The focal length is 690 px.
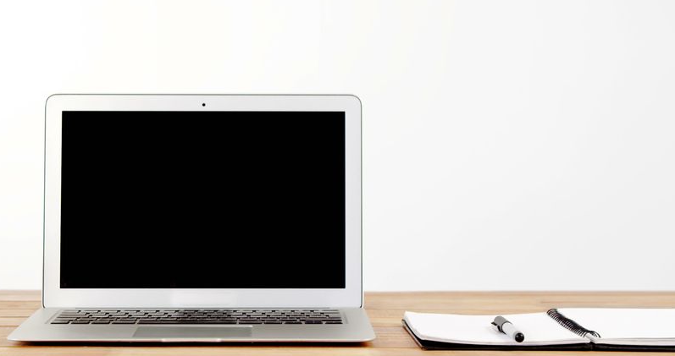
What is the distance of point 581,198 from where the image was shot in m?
1.81

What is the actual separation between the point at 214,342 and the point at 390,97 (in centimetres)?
109

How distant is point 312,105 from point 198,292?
1.02 feet

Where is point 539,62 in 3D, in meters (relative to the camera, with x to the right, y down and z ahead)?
(0.52, -0.30, 1.78)

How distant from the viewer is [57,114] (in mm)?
975

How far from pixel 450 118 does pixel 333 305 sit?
91 cm

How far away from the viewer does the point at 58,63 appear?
5.67ft

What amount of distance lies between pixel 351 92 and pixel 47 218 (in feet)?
3.13

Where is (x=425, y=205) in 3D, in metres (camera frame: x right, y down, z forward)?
(0.23, 0.07, 1.79)

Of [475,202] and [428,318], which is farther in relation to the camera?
[475,202]

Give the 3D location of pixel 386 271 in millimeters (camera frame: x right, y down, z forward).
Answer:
(128, 242, 1798)

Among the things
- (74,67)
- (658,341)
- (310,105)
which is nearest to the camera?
(658,341)

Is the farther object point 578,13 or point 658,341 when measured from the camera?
point 578,13

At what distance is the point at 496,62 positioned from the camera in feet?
5.84

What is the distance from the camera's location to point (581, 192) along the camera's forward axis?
71.0 inches

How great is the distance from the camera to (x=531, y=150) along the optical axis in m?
1.79

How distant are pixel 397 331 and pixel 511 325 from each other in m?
0.14

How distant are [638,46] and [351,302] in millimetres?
1224

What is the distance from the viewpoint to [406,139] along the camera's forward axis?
1775mm

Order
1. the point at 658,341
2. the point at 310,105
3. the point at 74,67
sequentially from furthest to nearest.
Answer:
1. the point at 74,67
2. the point at 310,105
3. the point at 658,341

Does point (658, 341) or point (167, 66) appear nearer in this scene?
point (658, 341)

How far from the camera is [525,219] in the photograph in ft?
5.93

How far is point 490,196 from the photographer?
1798mm
